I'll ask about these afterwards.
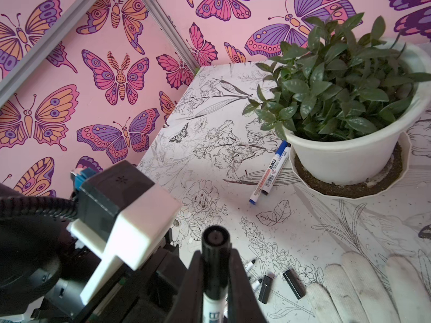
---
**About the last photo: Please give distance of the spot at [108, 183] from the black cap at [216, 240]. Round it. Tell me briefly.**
Around 6 cm.

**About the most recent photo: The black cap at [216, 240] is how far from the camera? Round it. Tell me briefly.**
The depth is 8 cm.

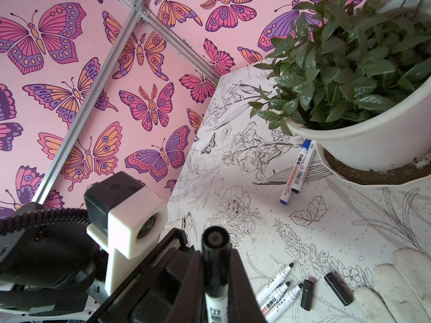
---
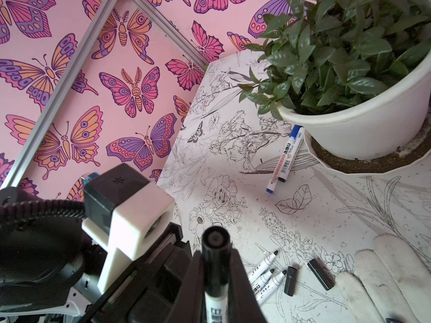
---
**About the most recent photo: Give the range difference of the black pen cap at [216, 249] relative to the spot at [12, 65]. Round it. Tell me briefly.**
Roughly -42 cm.

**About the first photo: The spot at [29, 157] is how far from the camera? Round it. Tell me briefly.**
I'd estimate 54 cm.

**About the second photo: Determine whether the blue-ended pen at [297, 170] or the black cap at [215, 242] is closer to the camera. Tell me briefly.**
Closer: the black cap

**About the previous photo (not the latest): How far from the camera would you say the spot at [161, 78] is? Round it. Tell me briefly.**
Roughly 73 cm from the viewpoint.

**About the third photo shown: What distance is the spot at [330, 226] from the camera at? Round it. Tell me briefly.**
That's 27 cm.

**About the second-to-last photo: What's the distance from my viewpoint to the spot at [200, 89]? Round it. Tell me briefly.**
About 82 cm.

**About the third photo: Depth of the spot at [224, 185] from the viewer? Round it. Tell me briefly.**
Approximately 45 cm.

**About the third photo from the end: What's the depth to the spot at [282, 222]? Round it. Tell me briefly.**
33 cm.

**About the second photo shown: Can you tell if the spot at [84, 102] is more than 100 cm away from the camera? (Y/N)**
N

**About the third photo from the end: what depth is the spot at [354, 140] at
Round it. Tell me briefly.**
19 cm.

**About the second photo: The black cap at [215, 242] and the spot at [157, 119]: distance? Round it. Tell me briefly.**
Estimated: 73 cm.

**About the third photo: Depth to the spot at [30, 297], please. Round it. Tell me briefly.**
Around 16 cm.

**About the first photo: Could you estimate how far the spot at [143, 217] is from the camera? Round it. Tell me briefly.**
The spot at [143, 217] sits about 9 cm away.

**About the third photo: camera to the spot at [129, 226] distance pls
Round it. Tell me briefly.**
Looks like 10 cm.

